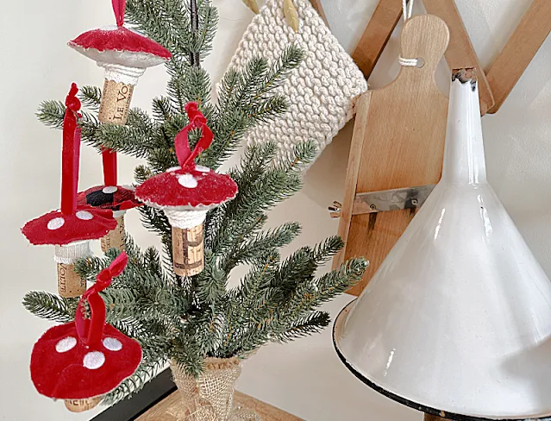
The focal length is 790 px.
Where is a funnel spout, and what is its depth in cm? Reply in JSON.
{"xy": [464, 133], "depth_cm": 54.4}
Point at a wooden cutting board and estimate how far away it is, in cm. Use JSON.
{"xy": [396, 144], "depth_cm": 66.3}
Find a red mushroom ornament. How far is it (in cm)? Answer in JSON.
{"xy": [70, 215], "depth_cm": 55.3}
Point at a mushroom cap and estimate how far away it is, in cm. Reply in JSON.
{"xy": [82, 362], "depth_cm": 48.6}
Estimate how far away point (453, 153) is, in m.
0.550
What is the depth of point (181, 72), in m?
0.582
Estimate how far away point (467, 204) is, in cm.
54.4
